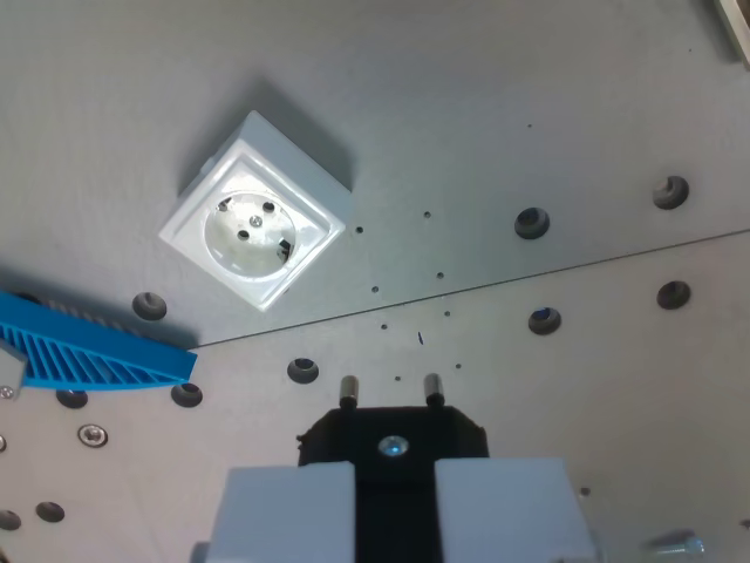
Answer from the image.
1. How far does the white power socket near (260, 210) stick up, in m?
0.052 m
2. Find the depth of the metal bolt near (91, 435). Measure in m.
0.432 m
